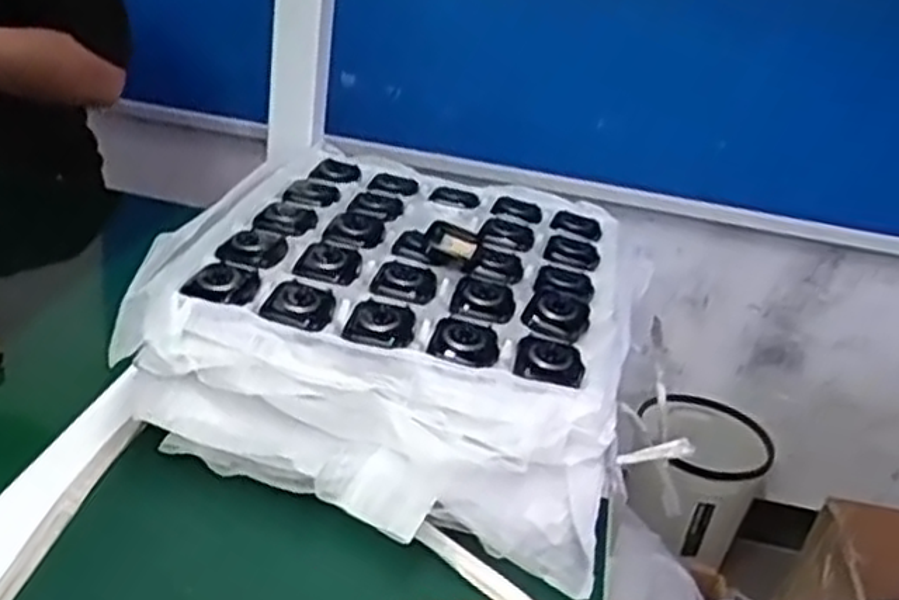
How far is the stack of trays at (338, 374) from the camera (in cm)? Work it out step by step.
Endpoints: (121, 304), (617, 468)
Real span ≈ 34.2 cm
Apparent span = √((617 − 121)² + (468 − 304)²) = 522 px
Focal length ≈ 900 px
Depth = focal length × real span / apparent span = 900 × 34.2 / 522 = 59.0 cm
